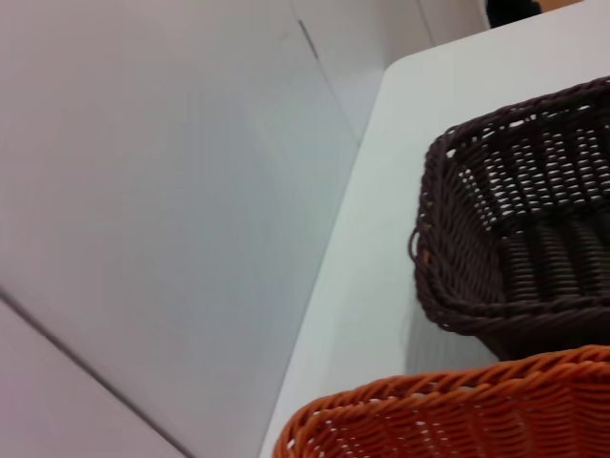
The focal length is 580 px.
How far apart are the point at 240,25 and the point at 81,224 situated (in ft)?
0.880

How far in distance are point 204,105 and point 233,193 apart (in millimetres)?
75

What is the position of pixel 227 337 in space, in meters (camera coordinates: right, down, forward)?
(-0.056, 0.083, 0.455)

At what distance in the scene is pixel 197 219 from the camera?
0.445m

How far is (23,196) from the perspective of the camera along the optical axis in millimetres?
323

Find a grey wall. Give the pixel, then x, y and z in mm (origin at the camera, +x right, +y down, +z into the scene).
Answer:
(144, 191), at (-106, -28, 401)

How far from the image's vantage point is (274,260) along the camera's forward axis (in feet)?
1.738

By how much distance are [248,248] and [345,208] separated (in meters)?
0.202

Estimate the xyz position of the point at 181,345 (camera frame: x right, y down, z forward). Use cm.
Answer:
(-8.2, 8.0, 40.9)

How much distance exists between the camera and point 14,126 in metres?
0.324

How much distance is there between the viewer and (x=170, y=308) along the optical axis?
0.406m

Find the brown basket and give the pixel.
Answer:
(519, 247)

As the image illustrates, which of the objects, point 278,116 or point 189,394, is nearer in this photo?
point 189,394

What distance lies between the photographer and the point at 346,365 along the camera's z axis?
50.5 centimetres

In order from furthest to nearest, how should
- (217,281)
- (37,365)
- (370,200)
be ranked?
1. (370,200)
2. (217,281)
3. (37,365)

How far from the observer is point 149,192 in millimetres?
404

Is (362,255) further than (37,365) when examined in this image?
Yes

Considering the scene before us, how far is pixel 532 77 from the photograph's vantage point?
2.267 ft

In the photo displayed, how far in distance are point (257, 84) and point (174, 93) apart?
0.121 m
